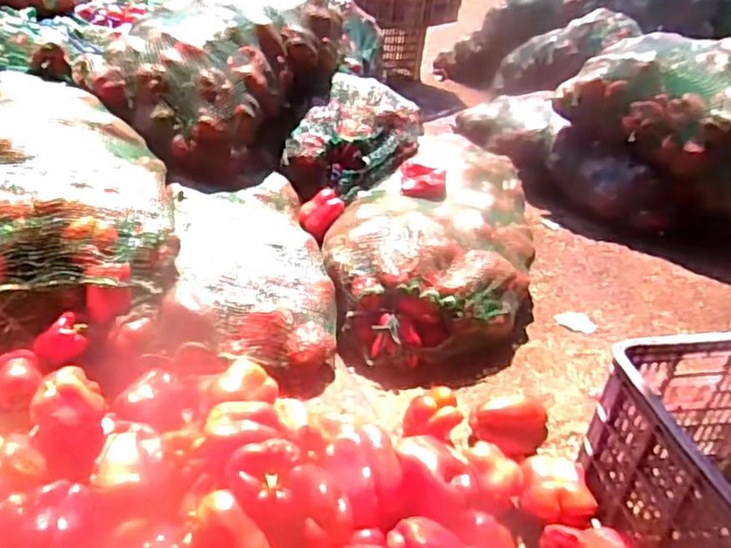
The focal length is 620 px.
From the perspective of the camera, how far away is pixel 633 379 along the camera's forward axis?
950 millimetres

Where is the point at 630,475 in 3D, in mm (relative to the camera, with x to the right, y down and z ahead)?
(379, 291, 987)

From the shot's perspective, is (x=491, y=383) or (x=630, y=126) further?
(x=630, y=126)

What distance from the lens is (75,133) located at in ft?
4.135

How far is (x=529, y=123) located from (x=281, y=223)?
1.047 meters

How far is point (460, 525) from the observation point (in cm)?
92.2

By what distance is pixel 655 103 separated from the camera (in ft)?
6.072

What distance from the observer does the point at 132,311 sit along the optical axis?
115.5 centimetres

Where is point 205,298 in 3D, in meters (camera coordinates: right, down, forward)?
(-0.315, 0.049, 1.198)

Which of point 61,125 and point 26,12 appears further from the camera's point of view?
point 26,12

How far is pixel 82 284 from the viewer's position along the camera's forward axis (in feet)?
3.669

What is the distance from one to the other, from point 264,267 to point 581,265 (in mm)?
923

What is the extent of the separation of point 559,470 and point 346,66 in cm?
138.0

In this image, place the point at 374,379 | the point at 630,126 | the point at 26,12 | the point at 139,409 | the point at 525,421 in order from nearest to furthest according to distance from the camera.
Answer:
the point at 139,409, the point at 525,421, the point at 374,379, the point at 26,12, the point at 630,126

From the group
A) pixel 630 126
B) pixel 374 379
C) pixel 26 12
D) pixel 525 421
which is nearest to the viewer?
pixel 525 421

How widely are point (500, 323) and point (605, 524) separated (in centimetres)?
46.5

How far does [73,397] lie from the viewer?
92.7 cm

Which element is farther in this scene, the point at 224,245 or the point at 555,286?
the point at 555,286

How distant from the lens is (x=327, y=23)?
170.9 centimetres

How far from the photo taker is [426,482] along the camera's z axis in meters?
0.907

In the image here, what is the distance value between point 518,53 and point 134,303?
216.7cm

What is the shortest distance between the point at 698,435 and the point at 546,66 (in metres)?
1.823

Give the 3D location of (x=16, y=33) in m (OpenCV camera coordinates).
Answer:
(-0.896, -0.617, 1.472)
